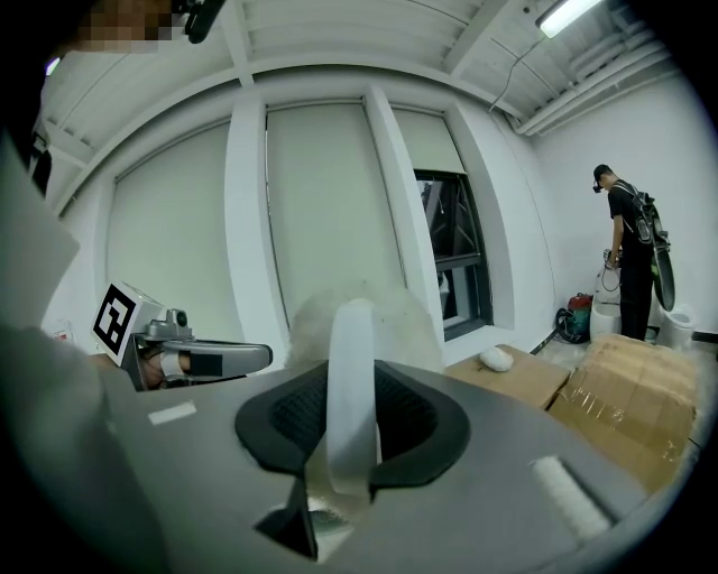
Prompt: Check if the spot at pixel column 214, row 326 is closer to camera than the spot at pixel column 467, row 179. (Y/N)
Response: Y.

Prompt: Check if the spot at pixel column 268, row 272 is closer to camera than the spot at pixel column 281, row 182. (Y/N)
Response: Y.

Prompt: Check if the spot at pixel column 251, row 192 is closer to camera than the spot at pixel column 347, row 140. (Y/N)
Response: Y.

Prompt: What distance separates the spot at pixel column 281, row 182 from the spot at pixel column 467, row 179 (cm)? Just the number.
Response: 156.6

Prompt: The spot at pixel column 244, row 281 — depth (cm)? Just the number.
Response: 78.4

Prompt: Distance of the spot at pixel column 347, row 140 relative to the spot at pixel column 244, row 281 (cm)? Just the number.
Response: 119.6

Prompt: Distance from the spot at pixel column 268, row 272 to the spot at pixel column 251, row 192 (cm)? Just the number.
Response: 46.5

